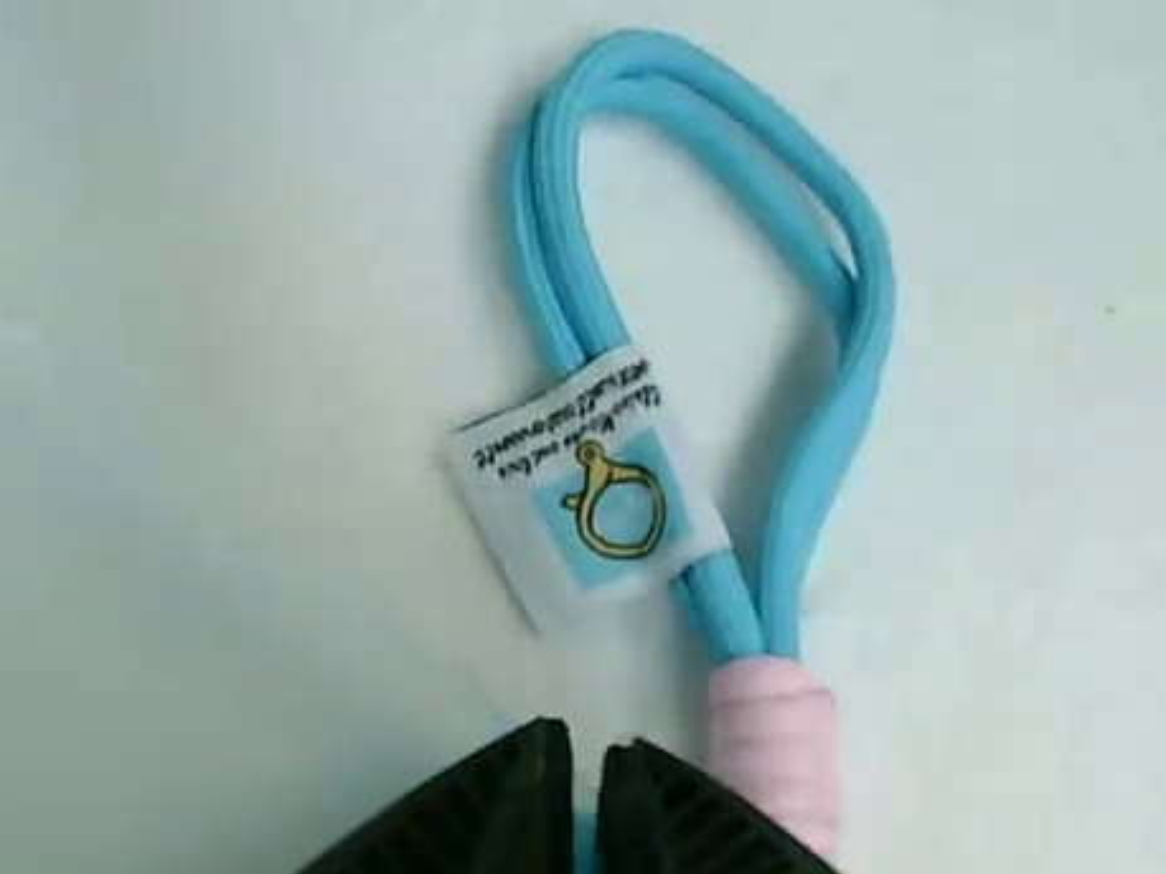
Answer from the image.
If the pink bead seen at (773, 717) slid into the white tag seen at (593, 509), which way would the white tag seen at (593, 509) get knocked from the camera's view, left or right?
left
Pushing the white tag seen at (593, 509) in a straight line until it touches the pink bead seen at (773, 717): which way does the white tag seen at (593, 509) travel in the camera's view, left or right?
right
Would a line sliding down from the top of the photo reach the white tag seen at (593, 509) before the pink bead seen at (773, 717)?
yes
